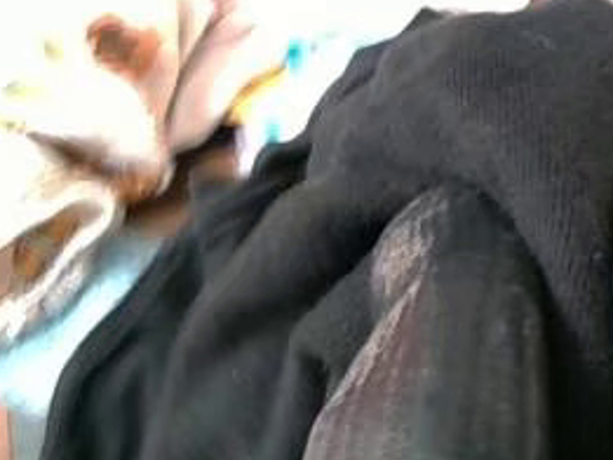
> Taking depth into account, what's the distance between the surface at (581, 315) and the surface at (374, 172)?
roughly 3.3 cm
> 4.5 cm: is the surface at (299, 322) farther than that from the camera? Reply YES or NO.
YES
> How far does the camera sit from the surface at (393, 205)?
roughly 9.6 cm
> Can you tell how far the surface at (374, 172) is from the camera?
roughly 9.8 cm
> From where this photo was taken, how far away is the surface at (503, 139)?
roughly 8.3 cm
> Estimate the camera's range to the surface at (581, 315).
roughly 7.0 cm
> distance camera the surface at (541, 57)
roughly 8.8 cm
